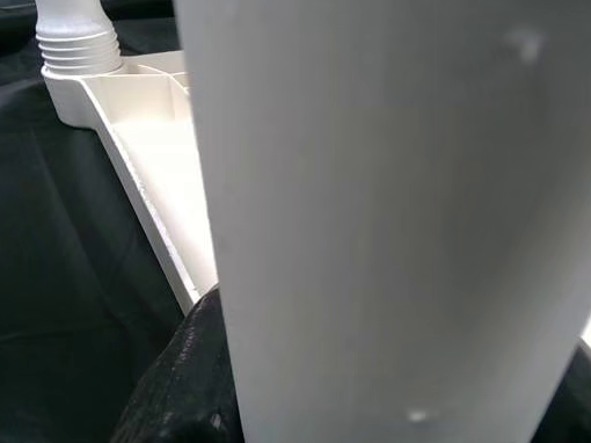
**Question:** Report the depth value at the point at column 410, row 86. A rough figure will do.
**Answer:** 4 cm

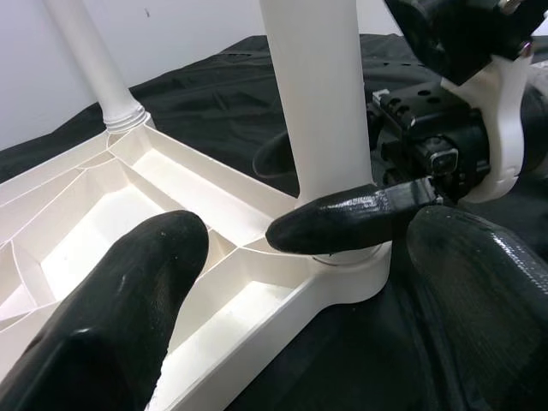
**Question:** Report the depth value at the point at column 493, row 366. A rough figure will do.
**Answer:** 7 cm

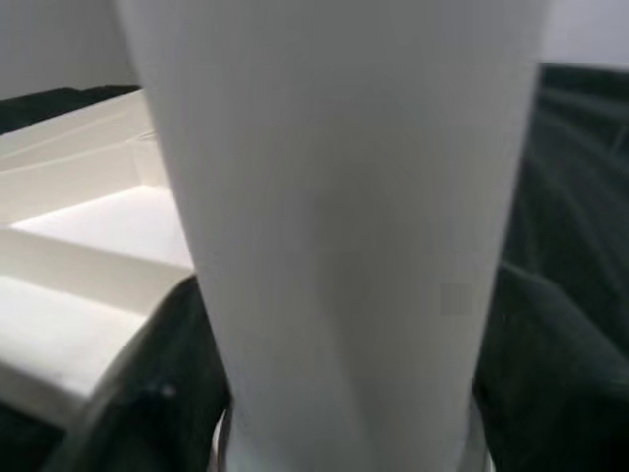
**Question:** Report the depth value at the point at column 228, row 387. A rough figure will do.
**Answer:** 7 cm

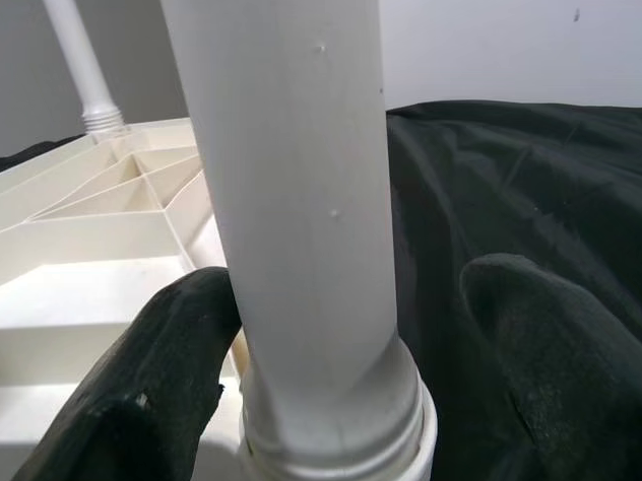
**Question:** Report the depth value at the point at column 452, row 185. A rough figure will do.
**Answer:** 33 cm

